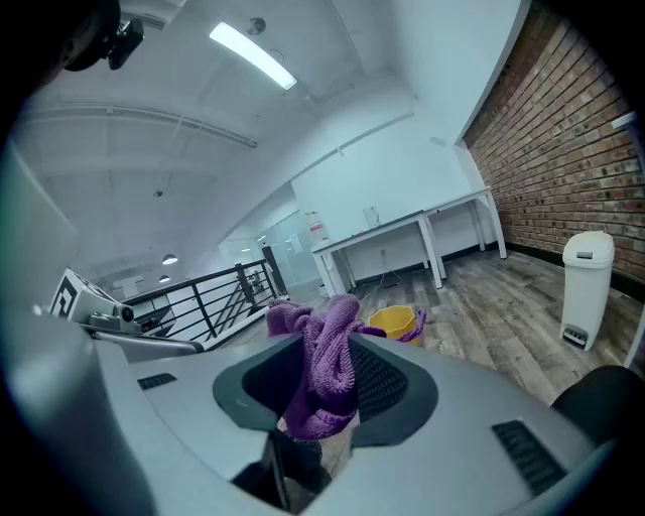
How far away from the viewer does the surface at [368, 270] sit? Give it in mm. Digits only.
2289
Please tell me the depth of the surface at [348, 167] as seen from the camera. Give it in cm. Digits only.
205.8
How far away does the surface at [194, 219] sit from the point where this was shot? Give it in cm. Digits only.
398.5
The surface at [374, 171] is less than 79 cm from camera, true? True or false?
False
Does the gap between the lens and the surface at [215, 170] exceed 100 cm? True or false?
True
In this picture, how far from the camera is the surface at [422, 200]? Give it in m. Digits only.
1.716
